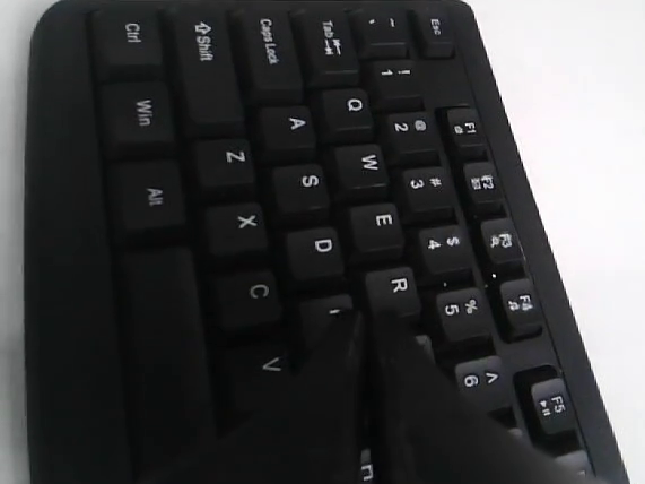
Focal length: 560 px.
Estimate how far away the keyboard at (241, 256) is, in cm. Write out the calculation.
Physical span ≈ 14.7 cm
Edges: (25, 258), (551, 255)
Span in the image = √((551 - 25)² + (258 - 255)²) = 526 px
Distance from the camera = focal length · physical span / span in the image = 560 · 14.7 / 526 = 15.7 cm
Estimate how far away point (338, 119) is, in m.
0.166
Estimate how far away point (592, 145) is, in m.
0.223
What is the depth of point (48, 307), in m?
0.134
